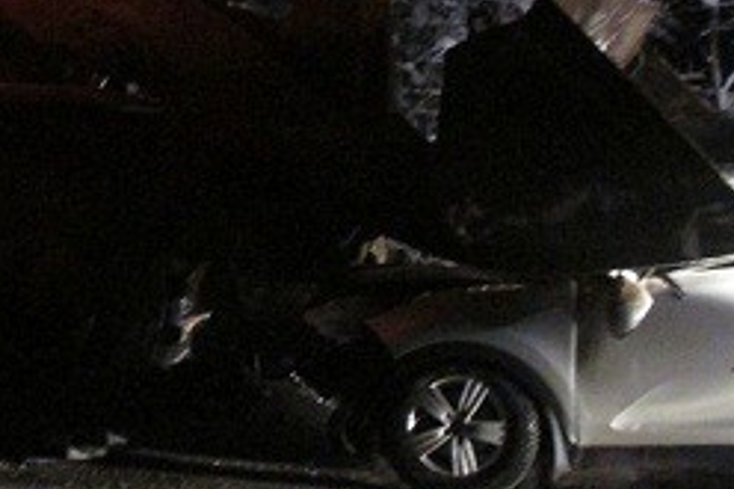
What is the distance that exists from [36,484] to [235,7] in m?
2.88

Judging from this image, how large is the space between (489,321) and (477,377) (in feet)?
0.84

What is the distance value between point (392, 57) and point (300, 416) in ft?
6.99

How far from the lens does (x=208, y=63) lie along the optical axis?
335 inches

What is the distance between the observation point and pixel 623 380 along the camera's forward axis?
7.55 meters

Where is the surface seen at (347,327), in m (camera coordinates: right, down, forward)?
(-0.09, 0.38, 7.92)

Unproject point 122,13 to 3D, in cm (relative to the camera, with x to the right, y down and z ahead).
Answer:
(-127, -120, 867)

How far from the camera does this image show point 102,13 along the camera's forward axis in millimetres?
8732

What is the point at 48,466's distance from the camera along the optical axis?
27.6 feet

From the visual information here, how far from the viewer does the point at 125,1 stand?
8.71m

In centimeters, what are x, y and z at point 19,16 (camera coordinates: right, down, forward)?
(-186, -122, 892)

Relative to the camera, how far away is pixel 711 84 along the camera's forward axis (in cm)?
2258

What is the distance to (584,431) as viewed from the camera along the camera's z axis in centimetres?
757

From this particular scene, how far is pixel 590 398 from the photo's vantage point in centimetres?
755

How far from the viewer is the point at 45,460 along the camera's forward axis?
8.58 metres
